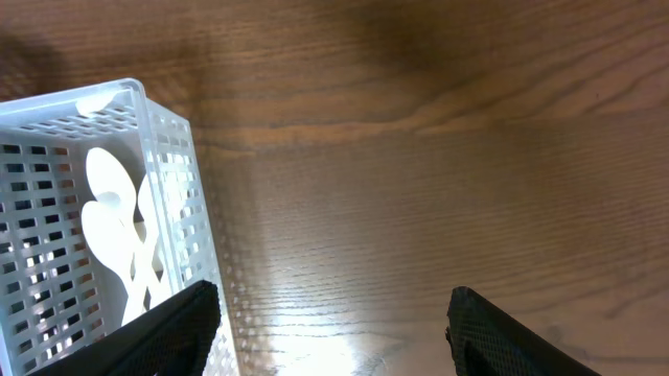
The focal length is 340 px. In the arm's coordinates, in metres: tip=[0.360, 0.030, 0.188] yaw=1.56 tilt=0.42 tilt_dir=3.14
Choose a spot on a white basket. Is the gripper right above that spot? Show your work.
White basket: pixel (59, 288)
Going straight down, the gripper lands at: (333, 225)
Offset right in the image ≈ -0.211 m
Offset up in the image ≈ -0.046 m
Image right, in the arm's axes = (cos(yaw), sin(yaw)) = (cos(1.56), sin(1.56)) = (0.011, 1.000)
Image up, in the arm's axes = (-sin(yaw), cos(yaw)) = (-1.000, 0.011)
Move = offset right * image right + offset up * image up = -0.211 * (0.011, 1.000) + (-0.046) * (-1.000, 0.011) = (0.044, -0.212) m
Target = tip + move = (0.360, 0.030) + (0.044, -0.212) = (0.404, -0.182) m
Distance to move = sqrt(0.044^2 + (-0.212)^2) = 0.217 m
Lined up (within 0.02 m)? 0.217 >= 0.02, so no
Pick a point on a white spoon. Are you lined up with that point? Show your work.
White spoon: pixel (108, 241)
Going straight down, the gripper lands at: (333, 225)
Offset right in the image ≈ -0.191 m
Offset up in the image ≈ -0.014 m
Image right, in the arm's axes = (cos(yaw), sin(yaw)) = (cos(1.56), sin(1.56)) = (0.011, 1.000)
Image up, in the arm's axes = (-sin(yaw), cos(yaw)) = (-1.000, 0.011)
Move = offset right * image right + offset up * image up = -0.191 * (0.011, 1.000) + (-0.014) * (-1.000, 0.011) = (0.012, -0.191) m
Target = tip + move = (0.360, 0.030) + (0.012, -0.191) = (0.372, -0.161) m
Distance to move = sqrt(0.012^2 + (-0.191)^2) = 0.191 m
Lined up (within 0.02 m)? 0.191 >= 0.02, so no
